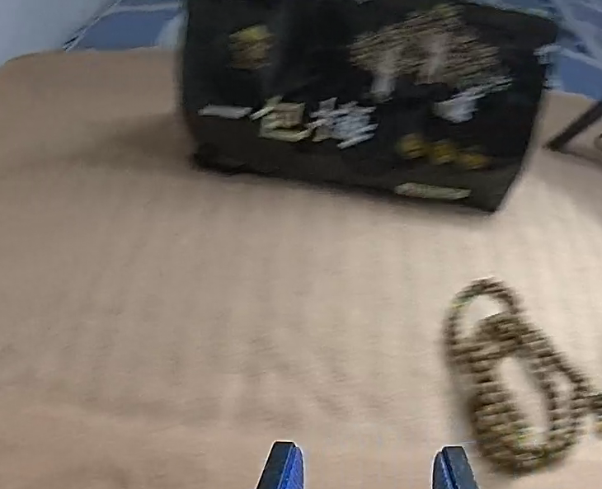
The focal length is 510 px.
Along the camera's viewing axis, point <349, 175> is 34.2cm out.
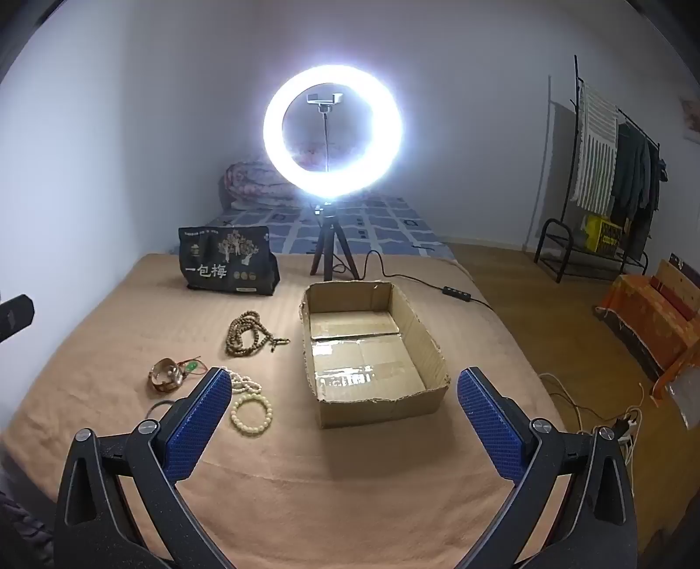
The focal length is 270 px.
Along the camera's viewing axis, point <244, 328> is 45.5cm out.
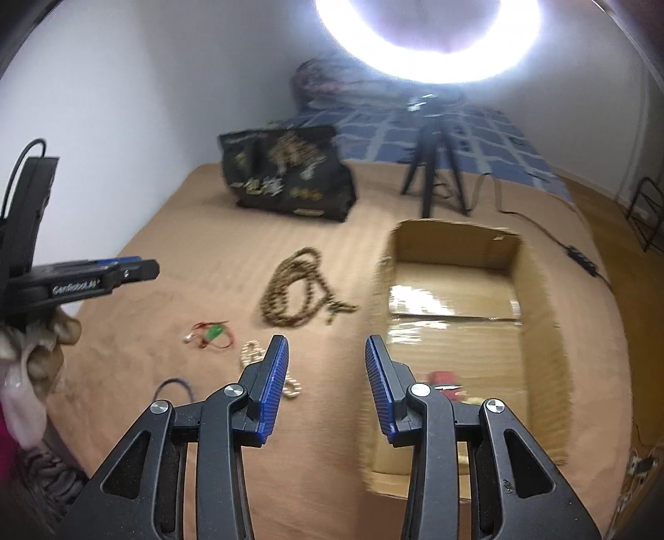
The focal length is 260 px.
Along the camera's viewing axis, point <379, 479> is 15.0cm out.
